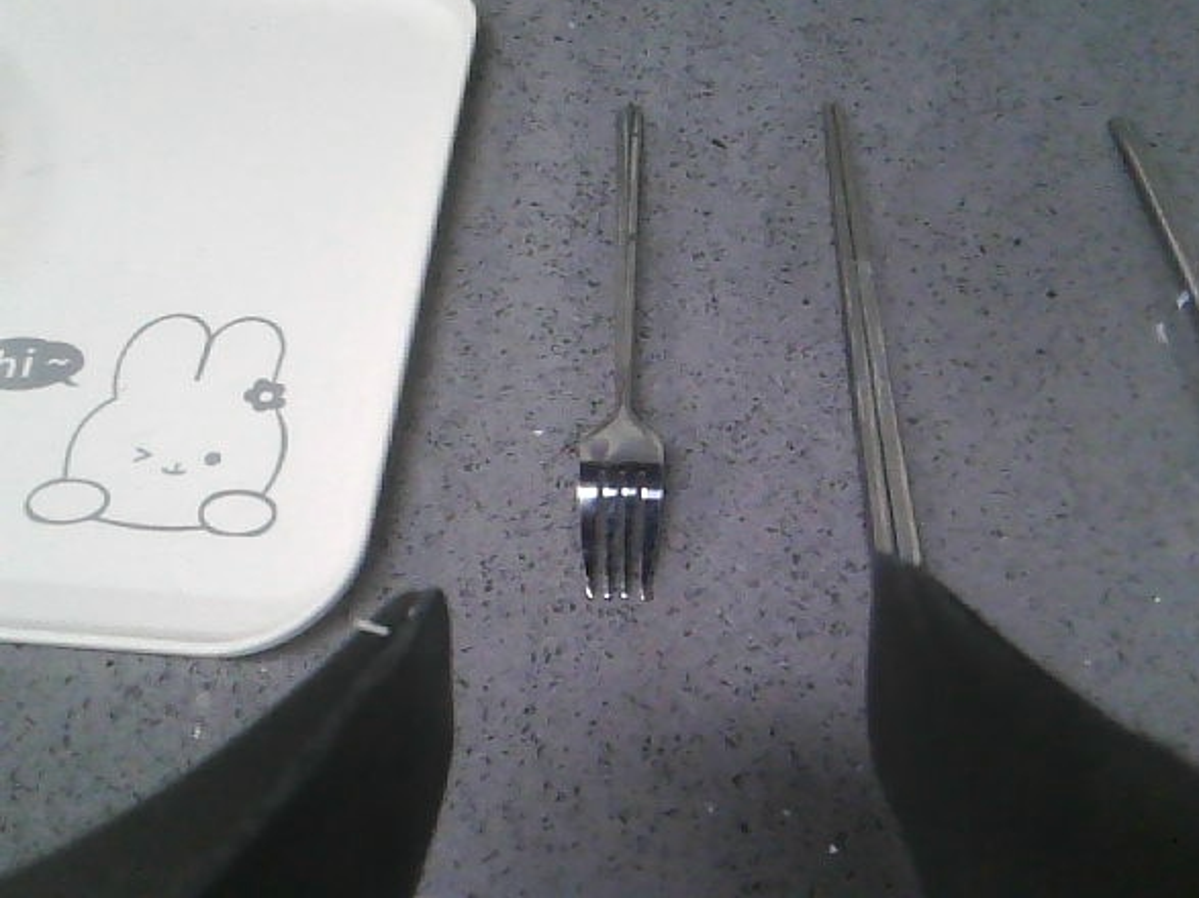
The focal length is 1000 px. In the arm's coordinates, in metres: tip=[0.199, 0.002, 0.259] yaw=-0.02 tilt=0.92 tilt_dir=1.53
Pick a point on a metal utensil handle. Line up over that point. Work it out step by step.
Metal utensil handle: at (1124, 131)
Going straight down, the gripper lands at: (662, 853)
Offset right in the image ≈ 0.175 m
Offset up in the image ≈ 0.243 m
Image right, in the arm's axes = (cos(yaw), sin(yaw)) = (cos(-0.02), sin(-0.02)) = (1.000, -0.020)
Image up, in the arm's axes = (-sin(yaw), cos(yaw)) = (0.020, 1.000)
Move = offset right × image right + offset up × image up = 0.175 × (1.000, -0.020) + 0.243 × (0.020, 1.000) = (0.180, 0.239) m
Target = tip + move = (0.199, 0.002) + (0.180, 0.239) = (0.379, 0.241) m
Distance to move = √(0.180² + 0.239²) = 0.299 m
Lined up already (within 0.02 m)? 0.299 ≥ 0.02, so no
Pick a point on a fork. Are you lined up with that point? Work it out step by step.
Fork: at (619, 488)
Going straight down, the gripper lands at: (662, 853)
Offset right in the image ≈ -0.011 m
Offset up in the image ≈ 0.092 m
Image right, in the arm's axes = (cos(yaw), sin(yaw)) = (cos(-0.02), sin(-0.02)) = (1.000, -0.020)
Image up, in the arm's axes = (-sin(yaw), cos(yaw)) = (0.020, 1.000)
Move = offset right × image right + offset up × image up = -0.011 × (1.000, -0.020) + 0.092 × (0.020, 1.000) = (-0.009, 0.092) m
Target = tip + move = (0.199, 0.002) + (-0.009, 0.092) = (0.190, 0.094) m
Distance to move = √((-0.009)² + 0.092²) = 0.092 m
Lined up (within 0.02 m)? 0.092 ≥ 0.02, so no
